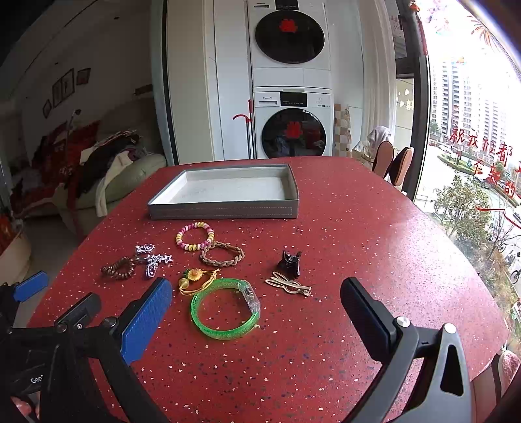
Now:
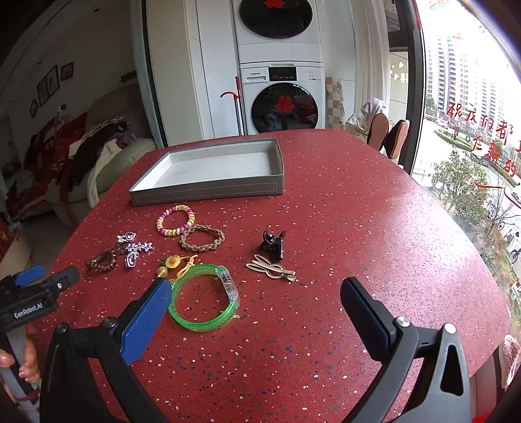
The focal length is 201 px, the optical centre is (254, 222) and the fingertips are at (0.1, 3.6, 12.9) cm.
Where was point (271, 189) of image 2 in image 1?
[286, 213]
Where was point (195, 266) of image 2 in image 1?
[217, 279]
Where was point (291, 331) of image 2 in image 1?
[307, 339]
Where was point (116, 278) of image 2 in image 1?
[134, 286]
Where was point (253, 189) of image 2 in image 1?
[270, 212]
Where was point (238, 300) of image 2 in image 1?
[259, 311]
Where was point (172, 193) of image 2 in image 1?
[191, 210]
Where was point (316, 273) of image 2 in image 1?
[329, 290]
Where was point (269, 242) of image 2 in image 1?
[287, 261]
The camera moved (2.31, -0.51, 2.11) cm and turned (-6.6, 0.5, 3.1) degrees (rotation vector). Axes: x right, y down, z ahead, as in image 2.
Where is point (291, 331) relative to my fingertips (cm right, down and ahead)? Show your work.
Match in image 1: (307, 339)
Lens distortion: too large to triangulate
Depth by eye: about 15.7 cm
Right of the camera: about 3.2 cm
Down from the camera: about 9.6 cm
Offset = (right, down, depth) - fingertips = (3.2, 9.6, 15.7) - (0.1, 3.6, 12.9) = (3.1, 6.0, 2.8) cm
Is that point where the fingertips would close? no
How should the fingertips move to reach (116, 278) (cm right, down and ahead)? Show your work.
Match in image 1: (134, 286)
Lens distortion: too large to triangulate
Depth by eye: about 21.6 cm
Right of the camera: about -18.6 cm
Down from the camera: about 7.6 cm
Offset = (right, down, depth) - fingertips = (-18.6, 7.6, 21.6) - (0.1, 3.6, 12.9) = (-18.7, 4.0, 8.7) cm
Is that point where the fingertips would close? no
